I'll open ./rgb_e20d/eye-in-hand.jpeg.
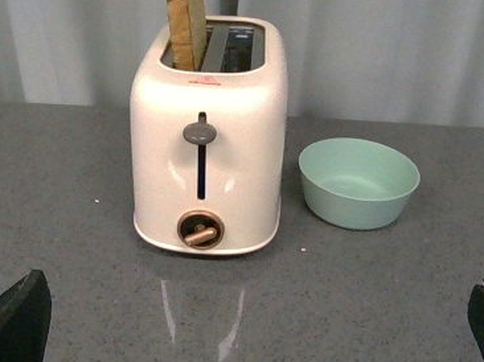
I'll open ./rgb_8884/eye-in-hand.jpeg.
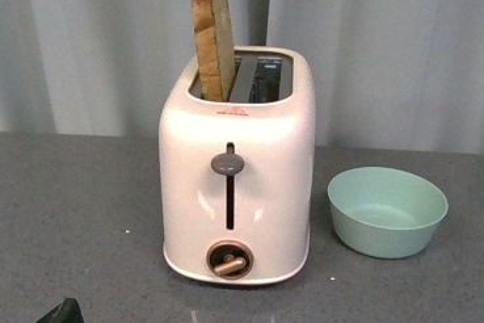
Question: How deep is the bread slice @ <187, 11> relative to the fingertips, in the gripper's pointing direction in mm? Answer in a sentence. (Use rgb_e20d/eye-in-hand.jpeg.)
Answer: The approach depth from the fingertips to the bread slice @ <187, 11> is about 364mm.

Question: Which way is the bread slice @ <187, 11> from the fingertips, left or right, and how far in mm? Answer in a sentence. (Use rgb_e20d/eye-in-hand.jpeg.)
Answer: The lateral offset of the bread slice @ <187, 11> from the gripper fingertips is 26mm left.

